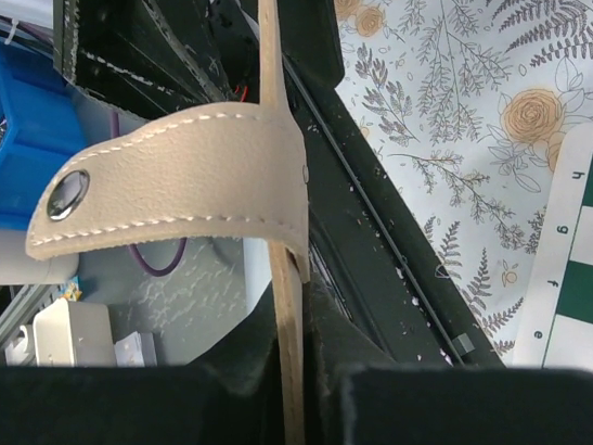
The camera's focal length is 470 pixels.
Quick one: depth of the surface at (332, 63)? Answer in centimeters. About 22 cm from the camera.
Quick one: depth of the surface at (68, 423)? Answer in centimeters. About 3 cm from the camera.
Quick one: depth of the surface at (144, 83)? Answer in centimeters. About 18 cm from the camera.
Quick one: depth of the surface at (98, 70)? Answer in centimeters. About 17 cm from the camera.
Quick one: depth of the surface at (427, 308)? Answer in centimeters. About 37 cm from the camera.
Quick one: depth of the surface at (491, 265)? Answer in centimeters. About 34 cm from the camera.
